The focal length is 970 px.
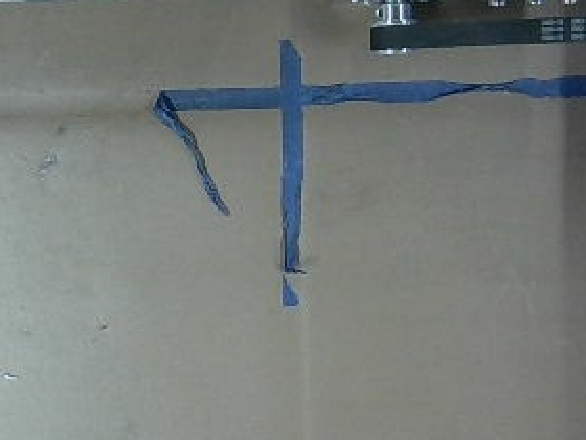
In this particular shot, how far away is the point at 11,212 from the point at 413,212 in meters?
0.195

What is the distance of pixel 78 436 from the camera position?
481 mm

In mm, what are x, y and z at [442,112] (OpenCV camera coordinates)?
(71, -52, 473)

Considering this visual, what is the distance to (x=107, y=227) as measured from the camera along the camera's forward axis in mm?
469

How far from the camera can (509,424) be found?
49.6cm

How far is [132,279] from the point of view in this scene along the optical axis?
1.552 ft

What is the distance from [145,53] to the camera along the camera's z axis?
45.9cm

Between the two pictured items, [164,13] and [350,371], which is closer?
[164,13]

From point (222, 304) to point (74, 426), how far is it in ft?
0.317

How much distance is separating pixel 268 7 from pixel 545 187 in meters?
0.158

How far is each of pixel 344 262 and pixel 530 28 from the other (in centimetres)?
14.1

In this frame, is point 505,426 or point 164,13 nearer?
point 164,13

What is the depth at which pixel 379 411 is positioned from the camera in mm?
491

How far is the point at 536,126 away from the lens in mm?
477

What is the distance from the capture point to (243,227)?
473mm

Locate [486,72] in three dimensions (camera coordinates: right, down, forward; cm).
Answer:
(9.1, -7.0, 47.2)

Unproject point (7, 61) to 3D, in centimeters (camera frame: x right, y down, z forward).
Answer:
(-13.7, -7.6, 45.4)

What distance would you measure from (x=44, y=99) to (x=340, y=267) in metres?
0.164

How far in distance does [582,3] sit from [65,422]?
307mm

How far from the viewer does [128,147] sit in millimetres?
464
